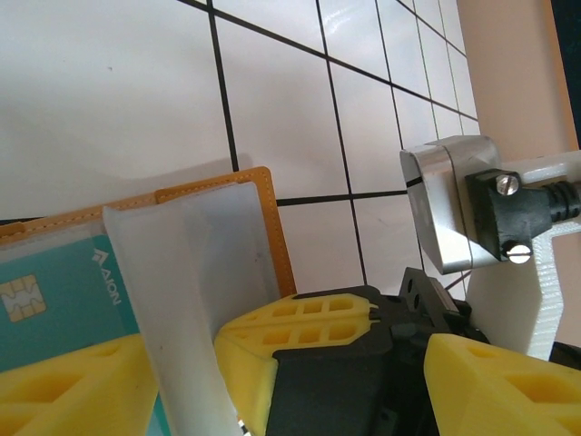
> Does the stitched orange cover near <14, 232> come after or before the image centre in a right-to-left scan?
After
> If I nudge the teal credit card near <65, 303> horizontally to increase its separation from the gripper, does it move left or right?
Left
